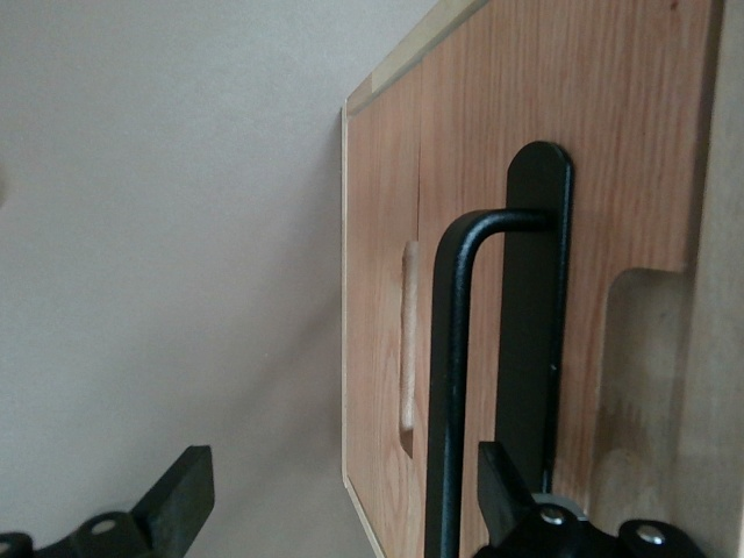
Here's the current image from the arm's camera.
[request] Give the end-effector-frame move to the shallow pale-wood top drawer located at column 606, row 173, all three parts. In centimeters, please. No need to be exact.
[reply] For the tool tip to get to the shallow pale-wood top drawer located at column 606, row 173, move it 7 centimeters to the right, 9 centimeters up and 4 centimeters back.
